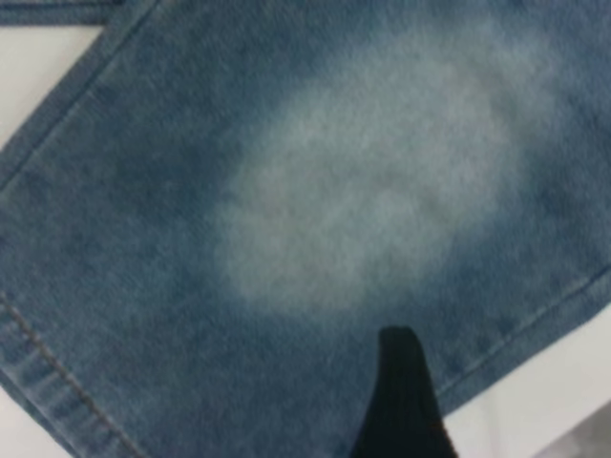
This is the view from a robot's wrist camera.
Query: How far off is point <374, 213> from whoever took this picture, in mm?
Result: 241 millimeters
Query: What distance is there between point <374, 213> and point <396, 294>, in mm?
Result: 35 millimeters
Query: What depth does the camera see point <369, 253> at, in mm?
Result: 242 millimeters
Query: What's the camera depth reading for point <396, 294>, in mm?
Result: 244 millimeters
Query: Can you tell if point <5, 392> is more than 300 millimeters away from the camera? Yes or no?
Result: no
Query: how far away is point <539, 151> from the camera in this shot
Report lengths in mm.
Result: 239 millimeters
Query: What depth would a depth sensor at the camera report for point <39, 60>, in mm?
Result: 219 millimeters
